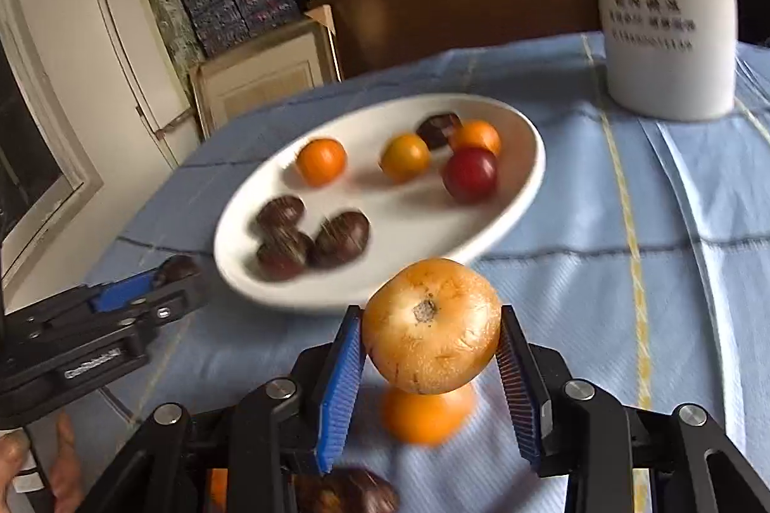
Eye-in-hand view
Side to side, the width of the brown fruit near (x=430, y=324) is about 4.2 centimetres.
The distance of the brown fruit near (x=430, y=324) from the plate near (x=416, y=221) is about 16.7 centimetres.
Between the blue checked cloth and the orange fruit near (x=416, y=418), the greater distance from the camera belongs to the blue checked cloth.
